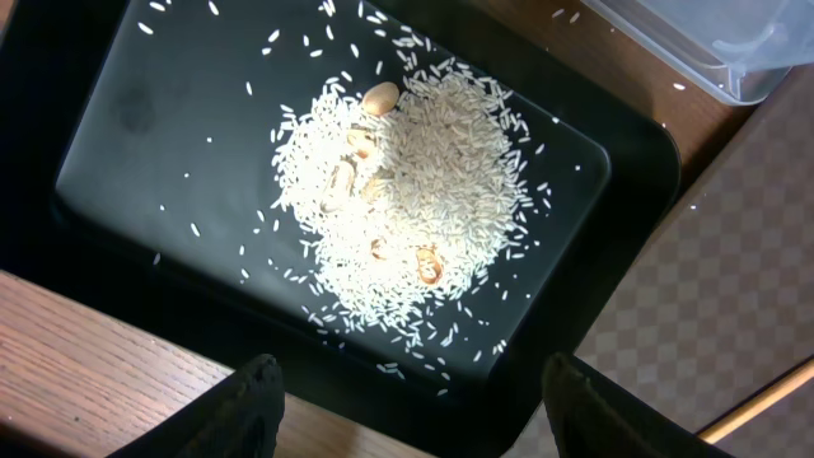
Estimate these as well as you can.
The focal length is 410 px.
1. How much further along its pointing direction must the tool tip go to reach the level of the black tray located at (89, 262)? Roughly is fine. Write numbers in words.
ten centimetres
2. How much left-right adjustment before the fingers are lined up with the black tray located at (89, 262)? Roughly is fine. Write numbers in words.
sixteen centimetres left
